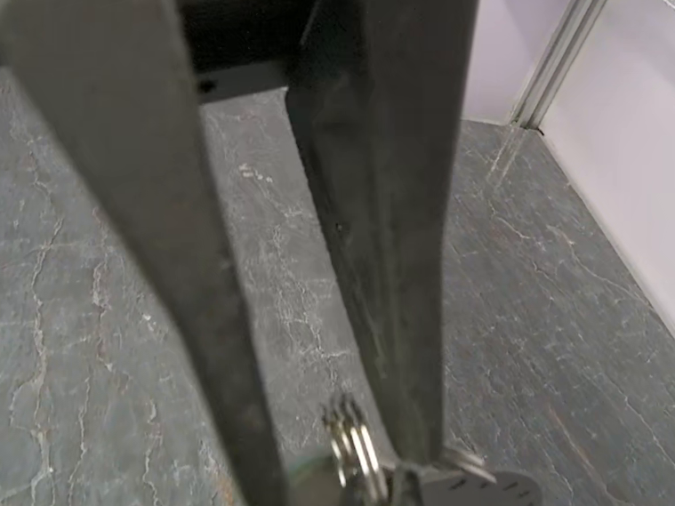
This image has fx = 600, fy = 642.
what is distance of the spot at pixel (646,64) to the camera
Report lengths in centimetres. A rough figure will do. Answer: about 68 cm
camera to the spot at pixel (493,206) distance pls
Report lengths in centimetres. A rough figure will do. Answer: about 68 cm
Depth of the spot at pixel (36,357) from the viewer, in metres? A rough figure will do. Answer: about 0.41 m
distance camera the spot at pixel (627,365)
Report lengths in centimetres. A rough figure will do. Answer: about 56 cm
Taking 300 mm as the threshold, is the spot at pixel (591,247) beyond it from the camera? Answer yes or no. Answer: yes
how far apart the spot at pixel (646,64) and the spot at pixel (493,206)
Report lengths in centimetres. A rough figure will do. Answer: about 25 cm
